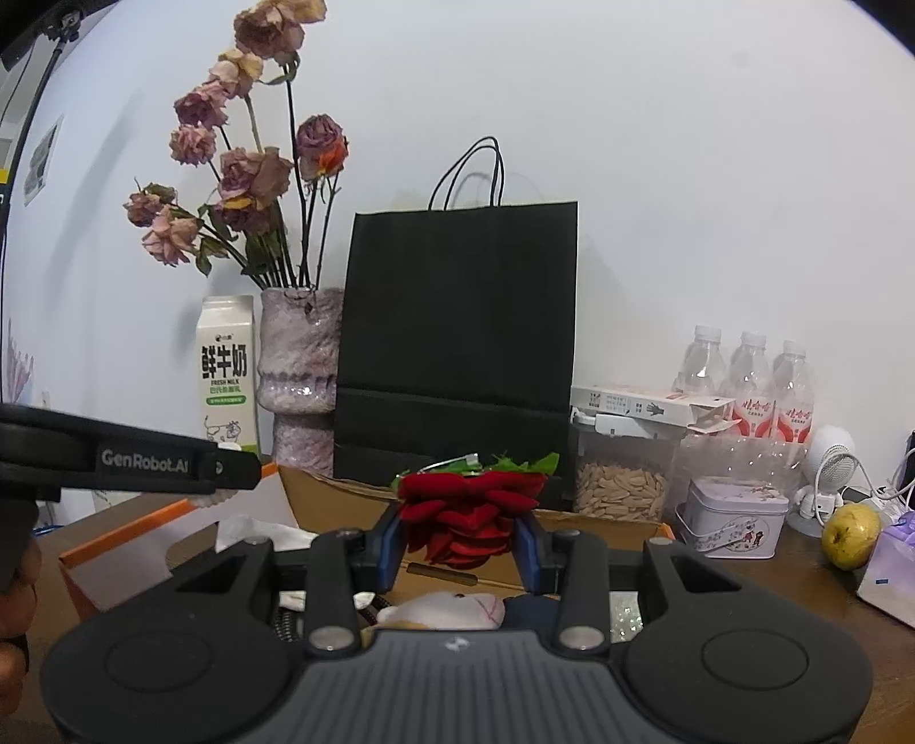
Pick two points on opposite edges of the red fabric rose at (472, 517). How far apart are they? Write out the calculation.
Physical size ≈ 3.0 cm
Endpoints: (472, 474), (474, 568)
Size in the image = sqrt((474 - 472)^2 + (568 - 474)^2) = 94 px
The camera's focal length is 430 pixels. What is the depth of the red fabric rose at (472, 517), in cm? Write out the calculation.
Distance from the camera = focal length * physical size / size in the image = 430 * 3.0 / 94 = 13.7 cm
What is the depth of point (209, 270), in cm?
42.7
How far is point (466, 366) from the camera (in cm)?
41.3
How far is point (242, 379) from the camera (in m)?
0.458
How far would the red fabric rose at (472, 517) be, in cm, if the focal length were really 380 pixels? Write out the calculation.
Distance from the camera = focal length * physical size / size in the image = 380 * 3.0 / 94 = 12.1 cm
